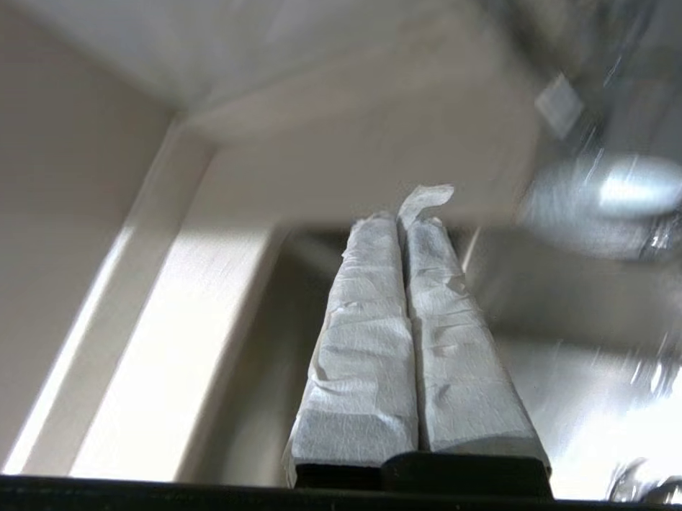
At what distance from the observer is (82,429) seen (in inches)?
18.72

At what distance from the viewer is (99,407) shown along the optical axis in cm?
48.4

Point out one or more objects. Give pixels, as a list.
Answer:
- desk (191, 299)

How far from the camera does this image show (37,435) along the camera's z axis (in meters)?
0.476

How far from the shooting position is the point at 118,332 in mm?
515
